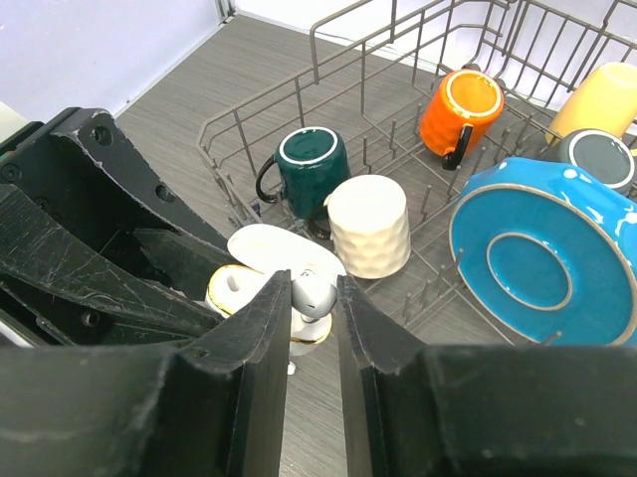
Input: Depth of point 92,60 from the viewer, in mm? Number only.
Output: 663
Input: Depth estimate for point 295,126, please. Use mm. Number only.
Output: 637
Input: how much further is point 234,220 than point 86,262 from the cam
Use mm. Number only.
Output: 399
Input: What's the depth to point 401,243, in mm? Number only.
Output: 418
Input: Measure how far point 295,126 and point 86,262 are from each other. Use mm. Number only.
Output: 539
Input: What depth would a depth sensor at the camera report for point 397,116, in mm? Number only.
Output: 621
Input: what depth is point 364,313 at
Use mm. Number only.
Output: 102
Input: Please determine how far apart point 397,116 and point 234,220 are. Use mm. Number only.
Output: 308
